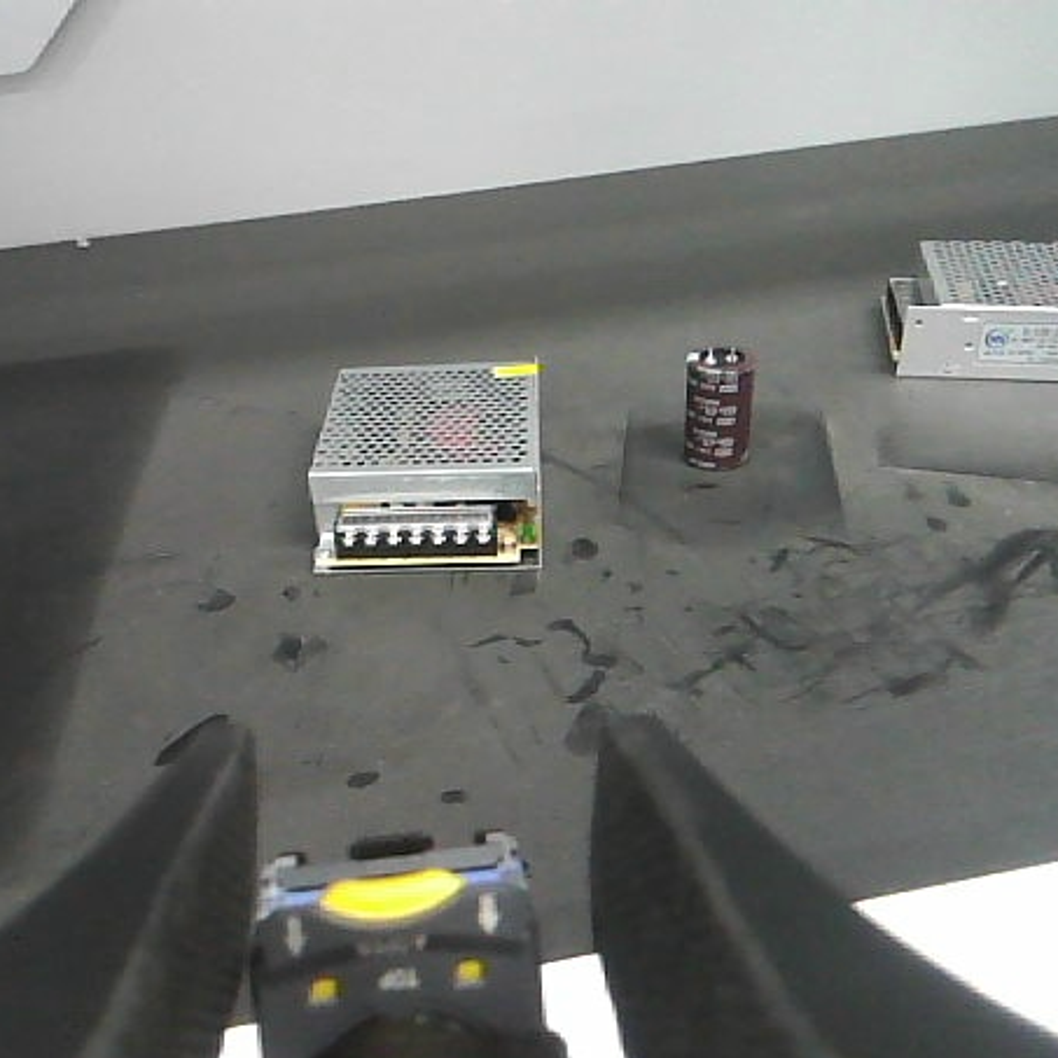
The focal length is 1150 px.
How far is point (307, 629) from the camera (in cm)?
45.5
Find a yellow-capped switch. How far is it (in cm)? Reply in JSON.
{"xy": [379, 900], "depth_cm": 10.7}
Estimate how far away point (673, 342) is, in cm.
66.1
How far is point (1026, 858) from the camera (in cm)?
33.8
